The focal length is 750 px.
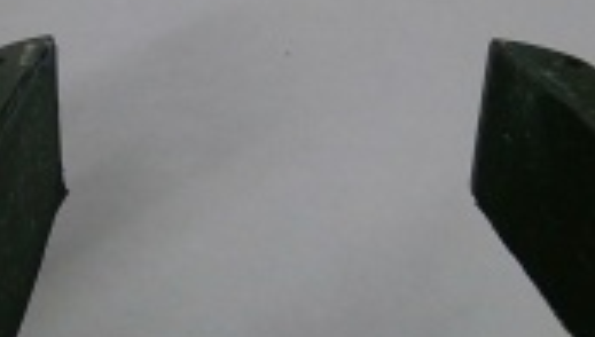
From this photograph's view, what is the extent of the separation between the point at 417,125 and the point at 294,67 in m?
0.03

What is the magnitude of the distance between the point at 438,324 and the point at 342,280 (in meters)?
0.02

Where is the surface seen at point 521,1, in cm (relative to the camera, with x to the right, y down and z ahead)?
(5.8, -4.4, 20.2)

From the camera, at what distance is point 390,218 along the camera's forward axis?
0.17 meters

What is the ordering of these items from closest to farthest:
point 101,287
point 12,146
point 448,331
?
point 12,146 → point 101,287 → point 448,331

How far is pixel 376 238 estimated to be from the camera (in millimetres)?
162

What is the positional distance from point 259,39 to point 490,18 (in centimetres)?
6.6

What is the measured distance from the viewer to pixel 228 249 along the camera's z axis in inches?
5.80

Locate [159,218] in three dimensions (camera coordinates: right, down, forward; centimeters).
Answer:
(-2.7, 0.9, 14.3)

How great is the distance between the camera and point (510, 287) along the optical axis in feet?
0.57

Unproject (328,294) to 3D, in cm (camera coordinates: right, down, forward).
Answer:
(0.5, 2.4, 15.4)

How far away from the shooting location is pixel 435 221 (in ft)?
0.56

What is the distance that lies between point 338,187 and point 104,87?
0.05 metres

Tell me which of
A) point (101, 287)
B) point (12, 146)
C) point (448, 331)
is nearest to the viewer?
point (12, 146)

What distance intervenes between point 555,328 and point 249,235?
0.238 feet

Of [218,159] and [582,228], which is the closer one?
[582,228]

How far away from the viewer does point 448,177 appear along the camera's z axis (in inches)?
6.88

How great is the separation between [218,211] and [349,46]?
53mm

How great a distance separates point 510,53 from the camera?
0.10 metres

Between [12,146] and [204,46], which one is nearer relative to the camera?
[12,146]

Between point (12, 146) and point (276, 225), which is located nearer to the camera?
point (12, 146)

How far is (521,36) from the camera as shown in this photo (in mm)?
197

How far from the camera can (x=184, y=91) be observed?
15.3cm
